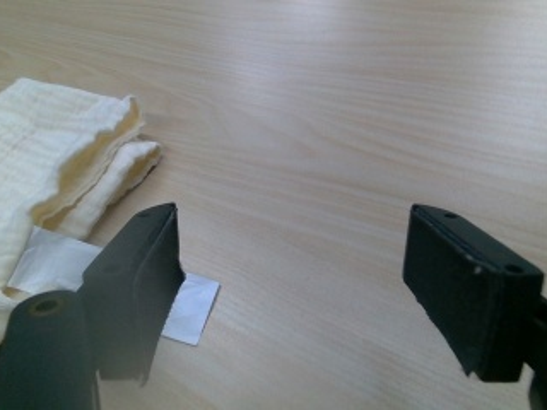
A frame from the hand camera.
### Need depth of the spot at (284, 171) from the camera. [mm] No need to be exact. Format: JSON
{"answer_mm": 203}

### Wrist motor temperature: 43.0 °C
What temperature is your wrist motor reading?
My wrist motor is reading 43.0 °C.

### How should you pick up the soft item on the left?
I should pinch a raised fold or edge of the fabric gently and lift it slowly.

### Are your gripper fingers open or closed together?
My gripper fingers are open, with a clear gap between them.

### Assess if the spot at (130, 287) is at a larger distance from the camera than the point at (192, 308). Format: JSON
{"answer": false}

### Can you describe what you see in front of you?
I see a light wood-grain surface with a cream-coloured cloth on the left and a flat, pale strip partly under it. My two black gripper fingers are in view, one at the lower left and one at the right. The rest of the surface looks clear.

